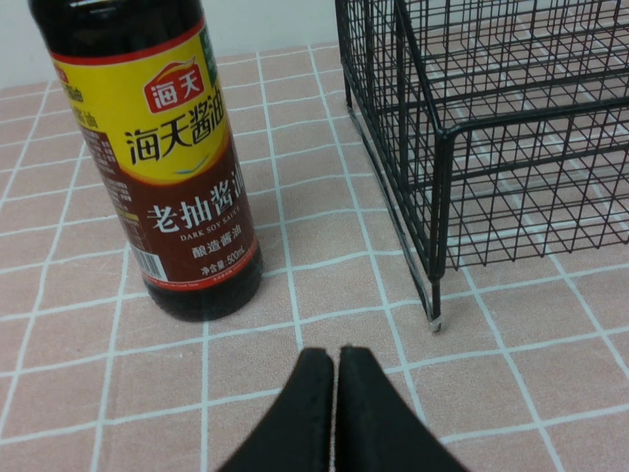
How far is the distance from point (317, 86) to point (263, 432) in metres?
0.456

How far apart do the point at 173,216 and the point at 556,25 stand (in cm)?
41.1

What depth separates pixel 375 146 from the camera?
1.311 feet

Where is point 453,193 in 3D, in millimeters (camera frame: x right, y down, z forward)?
(89, -27, 377)

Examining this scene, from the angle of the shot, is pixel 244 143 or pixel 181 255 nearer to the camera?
pixel 181 255

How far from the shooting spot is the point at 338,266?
34.2cm

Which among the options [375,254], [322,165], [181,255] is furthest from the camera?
[322,165]

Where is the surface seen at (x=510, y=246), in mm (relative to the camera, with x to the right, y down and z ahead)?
(113, 6, 340)

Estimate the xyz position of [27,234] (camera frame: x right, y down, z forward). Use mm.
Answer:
(-189, -1, 394)

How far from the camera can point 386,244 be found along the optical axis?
35.3cm

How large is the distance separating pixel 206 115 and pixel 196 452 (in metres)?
0.147

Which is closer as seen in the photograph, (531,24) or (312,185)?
(312,185)

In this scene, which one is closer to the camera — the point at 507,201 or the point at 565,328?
the point at 565,328

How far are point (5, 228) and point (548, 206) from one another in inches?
13.71

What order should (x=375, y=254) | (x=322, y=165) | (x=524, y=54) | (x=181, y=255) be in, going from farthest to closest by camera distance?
(x=524, y=54)
(x=322, y=165)
(x=375, y=254)
(x=181, y=255)

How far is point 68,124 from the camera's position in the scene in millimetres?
501

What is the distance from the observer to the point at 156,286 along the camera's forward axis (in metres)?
0.304

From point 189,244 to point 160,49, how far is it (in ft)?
0.310

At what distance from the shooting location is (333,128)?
1.502 ft

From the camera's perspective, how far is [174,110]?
236 mm

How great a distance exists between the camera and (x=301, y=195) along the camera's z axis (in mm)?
398

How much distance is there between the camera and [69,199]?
0.420m

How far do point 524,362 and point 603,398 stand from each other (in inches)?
1.42
